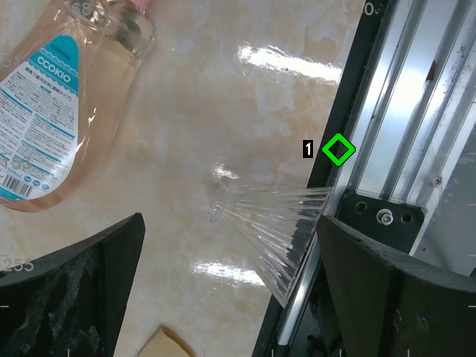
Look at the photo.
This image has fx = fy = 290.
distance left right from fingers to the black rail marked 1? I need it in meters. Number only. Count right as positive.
0.089
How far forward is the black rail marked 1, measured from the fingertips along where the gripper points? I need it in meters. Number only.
0.098
